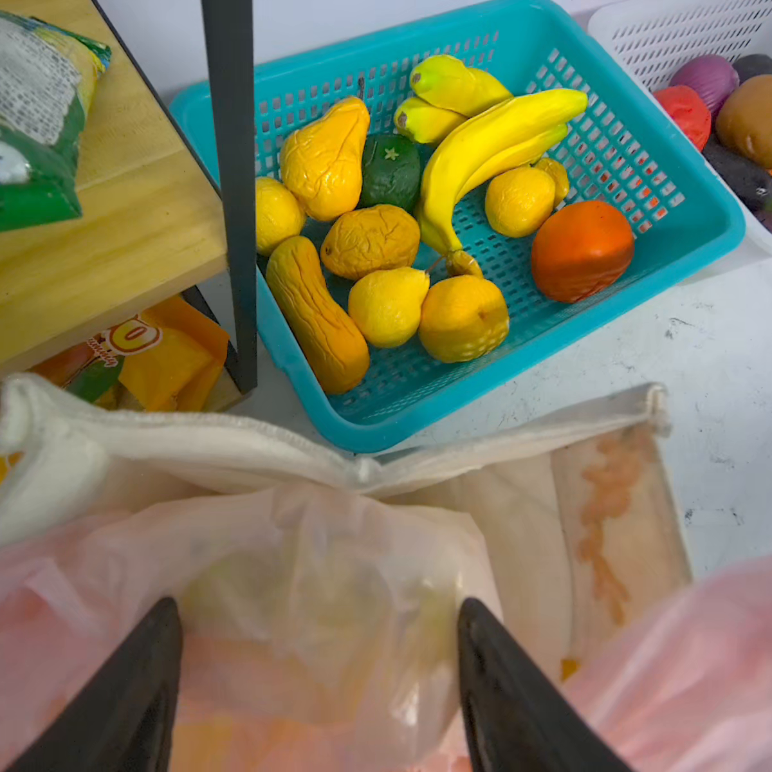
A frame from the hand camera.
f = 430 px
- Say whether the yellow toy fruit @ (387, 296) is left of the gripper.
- no
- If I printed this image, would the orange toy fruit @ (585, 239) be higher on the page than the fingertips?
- yes
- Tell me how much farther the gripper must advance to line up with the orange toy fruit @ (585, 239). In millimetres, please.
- 289 millimetres
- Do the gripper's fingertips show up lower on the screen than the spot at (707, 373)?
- yes
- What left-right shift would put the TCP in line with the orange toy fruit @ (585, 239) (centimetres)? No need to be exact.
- right 21 centimetres
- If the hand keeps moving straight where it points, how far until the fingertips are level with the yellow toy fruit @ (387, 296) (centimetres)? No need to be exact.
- 25 centimetres
